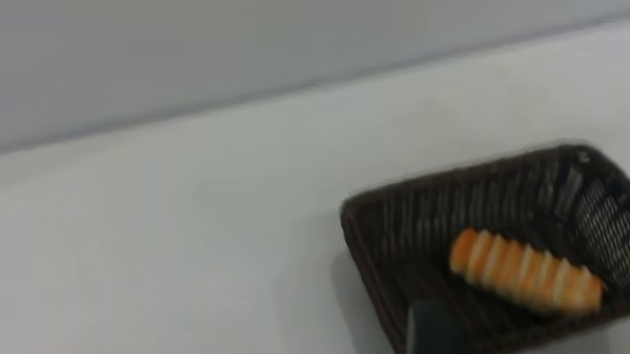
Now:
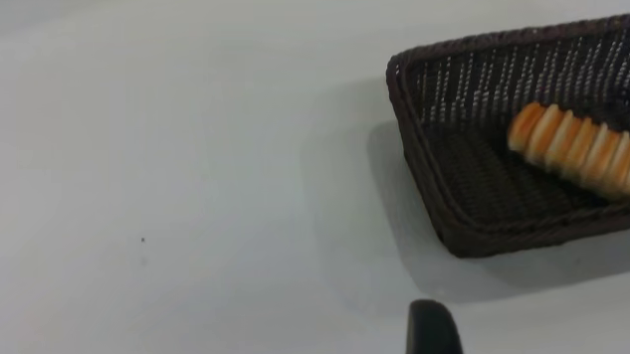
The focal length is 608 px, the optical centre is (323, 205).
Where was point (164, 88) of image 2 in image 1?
[143, 236]
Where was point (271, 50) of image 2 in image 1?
[237, 192]
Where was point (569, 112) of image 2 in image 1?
[498, 235]
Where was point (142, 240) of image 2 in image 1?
out of view
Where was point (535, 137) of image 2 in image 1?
[472, 260]
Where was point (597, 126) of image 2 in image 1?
[522, 247]
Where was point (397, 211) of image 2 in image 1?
[360, 335]
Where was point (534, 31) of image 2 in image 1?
[462, 170]
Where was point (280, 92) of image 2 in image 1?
[248, 231]
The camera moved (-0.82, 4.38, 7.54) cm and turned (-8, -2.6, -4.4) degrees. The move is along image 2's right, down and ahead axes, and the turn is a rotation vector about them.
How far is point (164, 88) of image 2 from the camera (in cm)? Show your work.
Same point in image 1: (143, 236)
Lens distortion: small
Corrected for the turn = (143, 236) rotated by (8, 2.6, 4.4) degrees = (173, 138)
Shift in y = 138 − 88 = 50 px
Pixels from centre = 138 − 205 = -67 px
Depth = (focal length × move down − pixels from centre × move ahead) / shift = (608 × 4.38 − (-67) × 7.54) / 50 = (2663.04 − (-505.18)) / 50 = 3168.22 / 50 = 63.4 cm
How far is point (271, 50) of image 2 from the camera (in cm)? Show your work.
Same point in image 1: (237, 192)
Lens distortion: small
Corrected for the turn = (237, 192) rotated by (8, 2.6, 4.4) degrees = (269, 101)
Shift in y = 101 − 50 = 51 px
Pixels from centre = 101 − 205 = -104 px
Depth = (focal length × move down − pixels from centre × move ahead) / shift = (608 × 4.38 − (-104) × 7.54) / 51 = (2663.04 − (-784.16)) / 51 = 3447.2 / 51 = 67.6 cm
